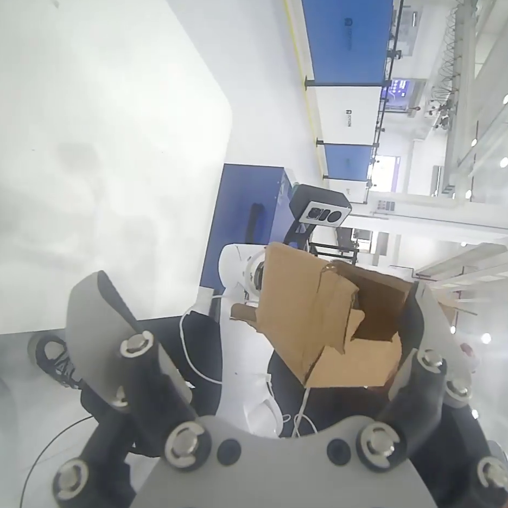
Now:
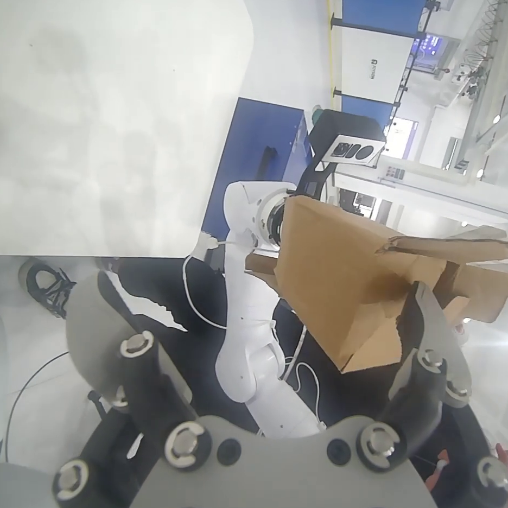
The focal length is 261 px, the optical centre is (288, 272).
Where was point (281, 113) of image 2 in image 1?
[264, 173]
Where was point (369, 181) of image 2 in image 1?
[363, 216]
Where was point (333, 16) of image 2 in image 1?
[306, 79]
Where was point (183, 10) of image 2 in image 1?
[166, 104]
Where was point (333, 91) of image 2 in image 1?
[316, 142]
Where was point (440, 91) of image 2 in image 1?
[416, 127]
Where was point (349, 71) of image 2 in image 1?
[327, 123]
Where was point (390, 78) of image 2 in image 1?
[366, 123]
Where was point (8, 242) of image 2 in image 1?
[21, 322]
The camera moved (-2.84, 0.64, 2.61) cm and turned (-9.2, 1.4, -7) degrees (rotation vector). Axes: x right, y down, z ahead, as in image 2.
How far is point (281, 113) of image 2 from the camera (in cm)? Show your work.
Match in image 1: (264, 173)
Lens distortion: small
With the camera's turn undone = (264, 173) rotated by (9.2, -1.4, 7) degrees = (271, 118)
Disparity in x = 271 - 281 = -10 px
Pixels from centre = 271 - 288 = -17 px
Depth = (focal length × move right - pixels from centre × move ahead) / disparity = (261 × (-2.84) - (-17) × 2.61) / (-10) = (-741.24 - (-44.37)) / (-10) = -696.87 / (-10) = 69.7 cm
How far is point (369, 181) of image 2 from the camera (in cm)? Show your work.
Match in image 1: (363, 216)
Lens distortion: small
With the camera's turn undone = (363, 216) rotated by (9.2, -1.4, 7) degrees = (369, 181)
Disparity in x = 369 - 369 = 0 px, too small to triangulate
Depth by eye ≈ 606.4 cm
